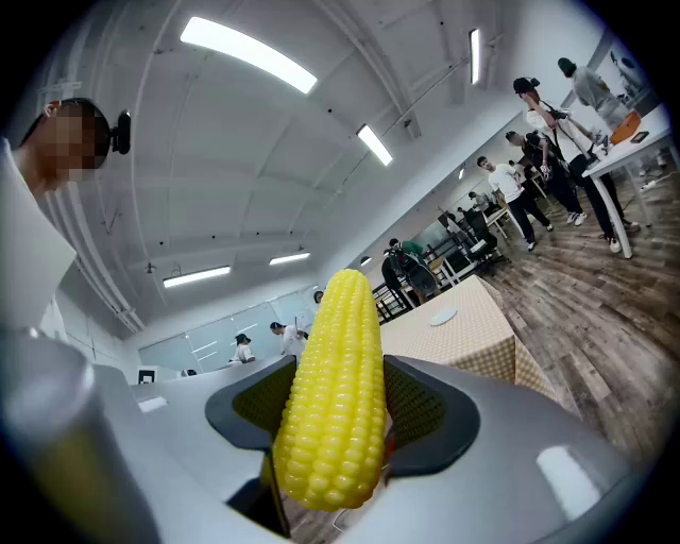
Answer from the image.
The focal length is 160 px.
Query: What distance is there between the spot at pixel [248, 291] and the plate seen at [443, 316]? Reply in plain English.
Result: Straight line: 4.34 m.
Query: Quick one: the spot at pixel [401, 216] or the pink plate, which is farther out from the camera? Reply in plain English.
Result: I can't tell, because I don't see any pink plate.
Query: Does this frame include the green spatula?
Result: No
